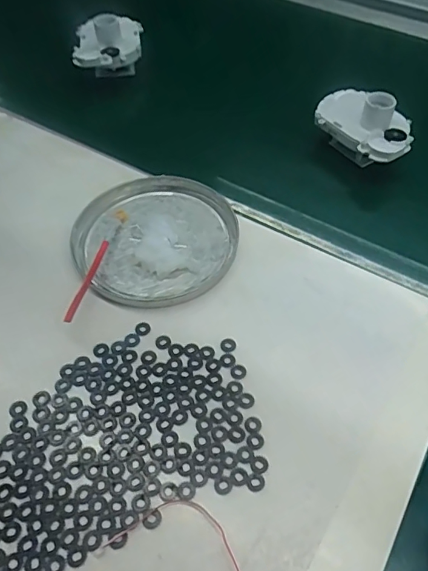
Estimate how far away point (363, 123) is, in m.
0.420
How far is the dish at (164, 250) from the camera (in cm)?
38.2
